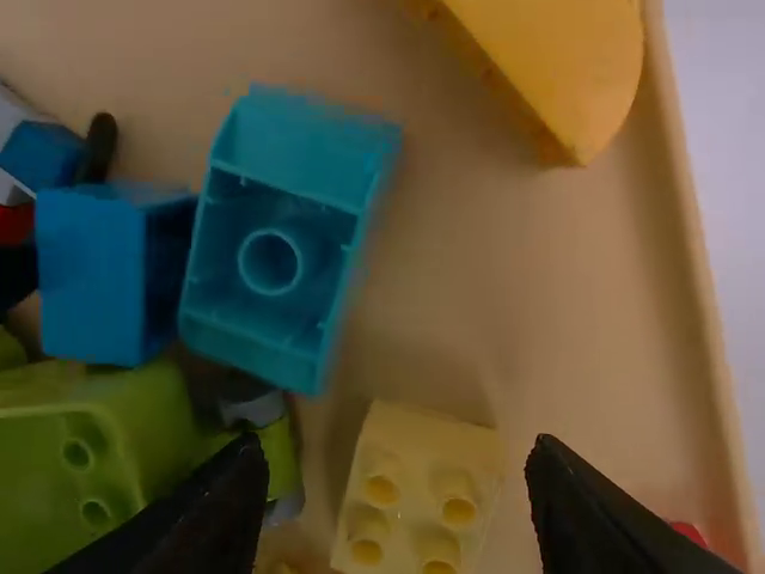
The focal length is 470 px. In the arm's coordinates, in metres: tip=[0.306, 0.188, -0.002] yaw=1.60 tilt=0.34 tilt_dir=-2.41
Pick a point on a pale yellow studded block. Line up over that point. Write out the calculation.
Pale yellow studded block: pixel (412, 496)
Spot straight below the gripper: (398, 452)
Offset right in the image ≈ 0.003 m
Offset up in the image ≈ -0.011 m
Image right, in the arm's axes = (cos(yaw), sin(yaw)) = (cos(1.60), sin(1.60)) = (-0.029, 1.000)
Image up, in the arm's axes = (-sin(yaw), cos(yaw)) = (-1.000, -0.029)
Move = offset right * image right + offset up * image up = 0.003 * (-0.029, 1.000) + (-0.011) * (-1.000, -0.029) = (0.011, 0.003) m
Target = tip + move = (0.306, 0.188) + (0.011, 0.003) = (0.317, 0.191) m
Distance to move = sqrt(0.011^2 + 0.003^2) = 0.011 m
Lined up before moving (within 0.02 m)? 0.011 < 0.02, so yes
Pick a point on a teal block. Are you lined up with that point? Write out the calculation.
Teal block: pixel (281, 233)
Spot straight below the gripper: (398, 452)
Offset right in the image ≈ -0.022 m
Offset up in the image ≈ 0.046 m
Image right, in the arm's axes = (cos(yaw), sin(yaw)) = (cos(1.60), sin(1.60)) = (-0.029, 1.000)
Image up, in the arm's axes = (-sin(yaw), cos(yaw)) = (-1.000, -0.029)
Move = offset right * image right + offset up * image up = -0.022 * (-0.029, 1.000) + 0.046 * (-1.000, -0.029) = (-0.045, -0.023) m
Target = tip + move = (0.306, 0.188) + (-0.045, -0.023) = (0.261, 0.165) m
Distance to move = sqrt((-0.045)^2 + (-0.023)^2) = 0.051 m
Lined up (within 0.02 m)? 0.051 >= 0.02, so no
